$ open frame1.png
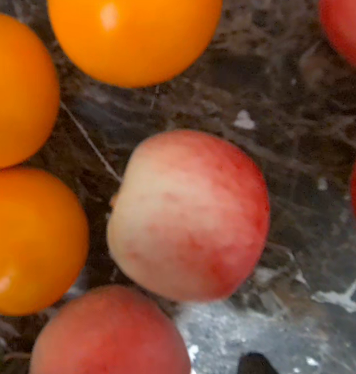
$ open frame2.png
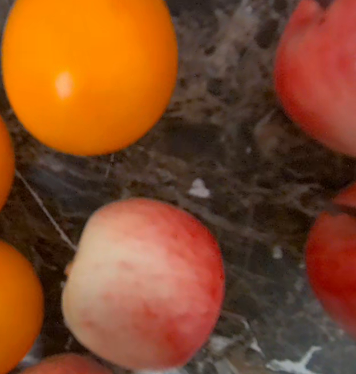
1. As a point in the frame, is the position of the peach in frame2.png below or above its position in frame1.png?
below
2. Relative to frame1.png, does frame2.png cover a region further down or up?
up
